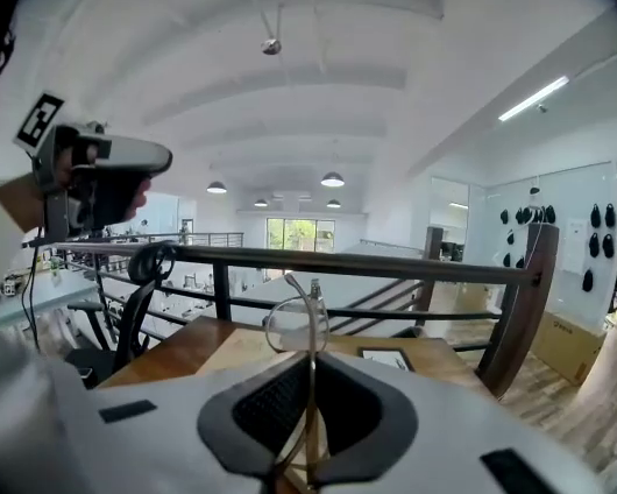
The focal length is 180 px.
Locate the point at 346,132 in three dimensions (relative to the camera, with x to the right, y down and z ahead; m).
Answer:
(0.839, -2.658, 3.659)

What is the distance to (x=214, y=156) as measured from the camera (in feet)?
15.631

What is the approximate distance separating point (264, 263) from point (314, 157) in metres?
5.039

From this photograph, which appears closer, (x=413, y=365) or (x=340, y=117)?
(x=413, y=365)

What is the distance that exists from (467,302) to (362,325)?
2169mm

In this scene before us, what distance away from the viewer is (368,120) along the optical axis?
125.19 inches

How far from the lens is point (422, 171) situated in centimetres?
222.6

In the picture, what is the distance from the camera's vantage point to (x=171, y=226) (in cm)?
543.6

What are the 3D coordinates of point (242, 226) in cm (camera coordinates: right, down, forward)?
(-259.1, -82.0, 675.6)

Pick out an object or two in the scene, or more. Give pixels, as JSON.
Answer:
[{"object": "glasses", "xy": [295, 322]}]

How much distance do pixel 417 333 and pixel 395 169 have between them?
8.928ft

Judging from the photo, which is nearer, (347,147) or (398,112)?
(398,112)

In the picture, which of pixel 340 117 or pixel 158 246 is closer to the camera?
pixel 158 246

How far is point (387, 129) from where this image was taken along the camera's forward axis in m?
3.236

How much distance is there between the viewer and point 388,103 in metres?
2.580

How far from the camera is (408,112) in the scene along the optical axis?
210.7 cm

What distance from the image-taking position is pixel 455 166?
2459 millimetres

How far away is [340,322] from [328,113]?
12.464ft
